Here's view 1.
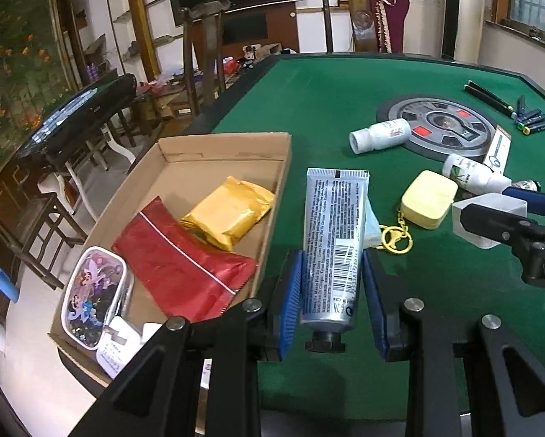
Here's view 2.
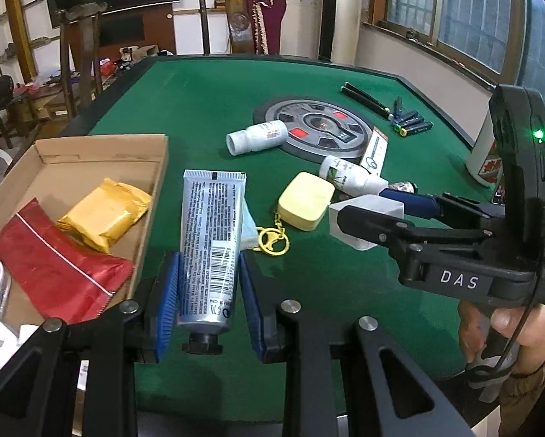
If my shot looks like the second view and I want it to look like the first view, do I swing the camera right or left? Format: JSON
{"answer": "left"}
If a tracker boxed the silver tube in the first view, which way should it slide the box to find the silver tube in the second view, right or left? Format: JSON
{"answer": "left"}
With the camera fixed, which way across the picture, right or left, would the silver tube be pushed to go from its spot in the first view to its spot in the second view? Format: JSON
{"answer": "left"}
